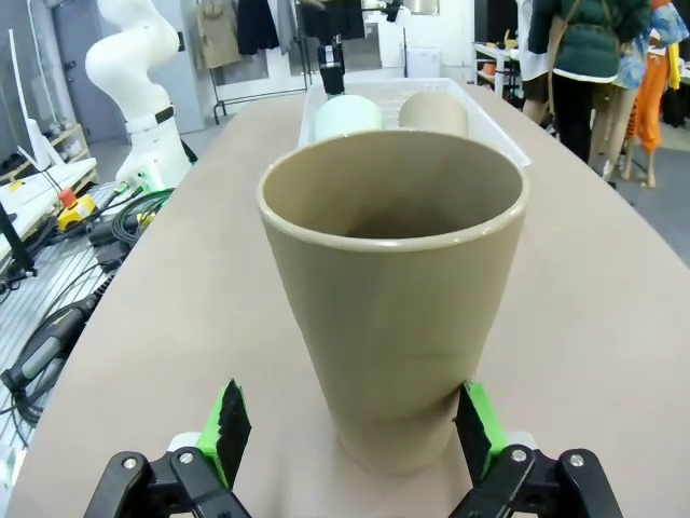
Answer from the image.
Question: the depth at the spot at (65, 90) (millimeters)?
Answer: Depth: 3343mm.

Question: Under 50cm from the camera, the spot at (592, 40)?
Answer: no

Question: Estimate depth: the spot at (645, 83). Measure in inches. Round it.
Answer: Depth: 67in.

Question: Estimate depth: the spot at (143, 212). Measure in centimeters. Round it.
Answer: Looks like 71cm.

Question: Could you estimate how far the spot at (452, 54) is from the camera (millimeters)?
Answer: Its depth is about 3444mm.

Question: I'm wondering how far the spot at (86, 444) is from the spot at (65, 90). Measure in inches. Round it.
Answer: About 195in.

